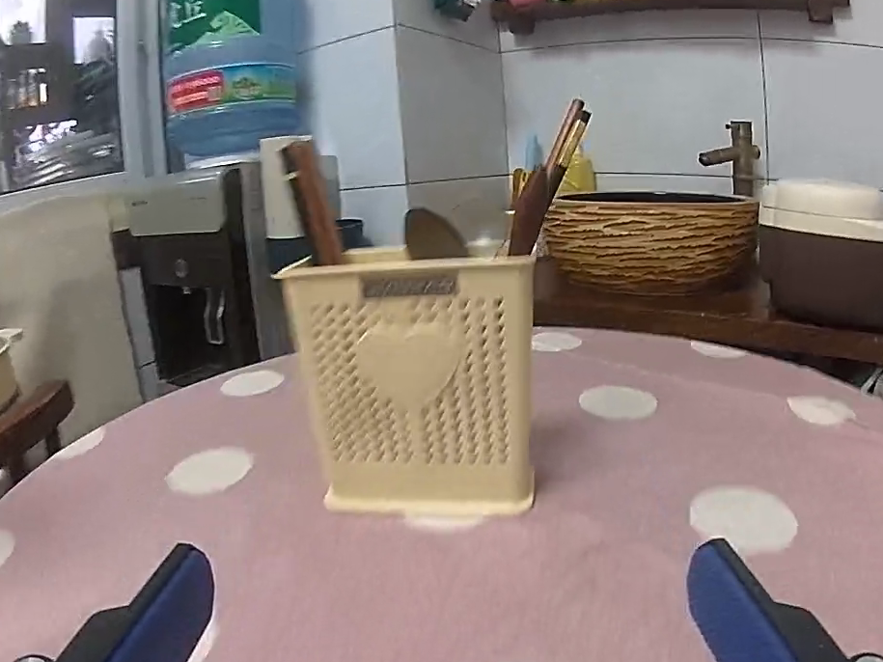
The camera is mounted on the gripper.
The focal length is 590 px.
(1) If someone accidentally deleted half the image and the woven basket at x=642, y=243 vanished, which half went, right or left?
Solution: Right
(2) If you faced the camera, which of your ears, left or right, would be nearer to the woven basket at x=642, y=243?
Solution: Left
